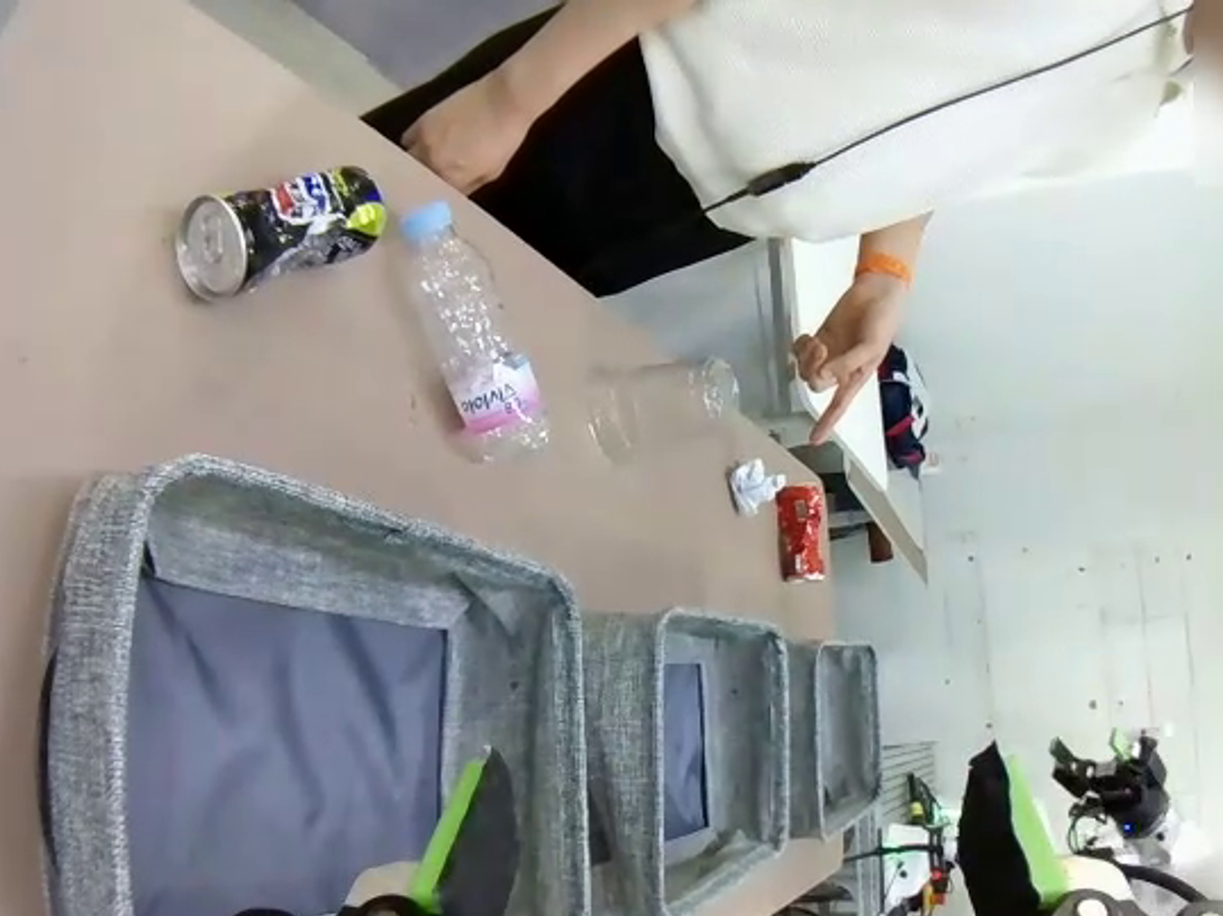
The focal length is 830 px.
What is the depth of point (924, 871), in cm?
210.2
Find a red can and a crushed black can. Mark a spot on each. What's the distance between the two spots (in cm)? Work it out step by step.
Red can: pixel (801, 501), depth ≈ 106.0 cm
Crushed black can: pixel (239, 239), depth ≈ 30.6 cm
Offset in the image plane ≈ 34.2 cm
Depth offset = 106.0 − 30.6 = 75.4 cm
Distance = √(offset in the image plane² + depth offset²) = √(34.2² + 75.4²) = 82.8 cm
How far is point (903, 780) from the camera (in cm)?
235.1
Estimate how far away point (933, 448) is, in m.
3.76
